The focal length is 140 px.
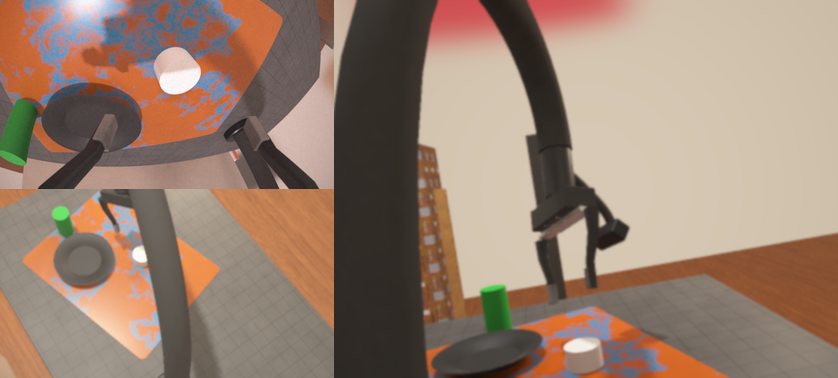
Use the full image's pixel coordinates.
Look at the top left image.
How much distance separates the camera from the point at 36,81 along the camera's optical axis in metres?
0.108

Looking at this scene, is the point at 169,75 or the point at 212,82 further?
the point at 212,82

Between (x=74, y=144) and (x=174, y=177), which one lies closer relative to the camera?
(x=74, y=144)

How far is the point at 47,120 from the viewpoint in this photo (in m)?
0.130

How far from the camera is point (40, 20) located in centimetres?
7.4

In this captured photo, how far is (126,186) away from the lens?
0.454 metres

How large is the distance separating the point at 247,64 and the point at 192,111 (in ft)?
0.380

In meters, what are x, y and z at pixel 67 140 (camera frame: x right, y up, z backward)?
(-0.152, -0.071, -0.173)

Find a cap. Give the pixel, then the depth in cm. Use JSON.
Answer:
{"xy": [176, 70], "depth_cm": 12.8}

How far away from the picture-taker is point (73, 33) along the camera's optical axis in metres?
0.096

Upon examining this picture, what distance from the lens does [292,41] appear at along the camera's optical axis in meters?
0.187

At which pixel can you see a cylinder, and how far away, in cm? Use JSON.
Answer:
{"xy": [18, 132], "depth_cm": 8.9}

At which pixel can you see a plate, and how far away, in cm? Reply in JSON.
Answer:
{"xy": [83, 119], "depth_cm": 16.4}

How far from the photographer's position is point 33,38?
0.081 m

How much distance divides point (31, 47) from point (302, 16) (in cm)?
39.4

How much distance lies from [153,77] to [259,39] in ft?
0.517

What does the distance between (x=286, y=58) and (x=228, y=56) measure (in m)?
0.177

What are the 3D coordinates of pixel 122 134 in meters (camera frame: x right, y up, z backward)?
(-0.068, -0.060, -0.202)

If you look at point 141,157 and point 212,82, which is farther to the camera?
point 141,157

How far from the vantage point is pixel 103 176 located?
44.0 cm
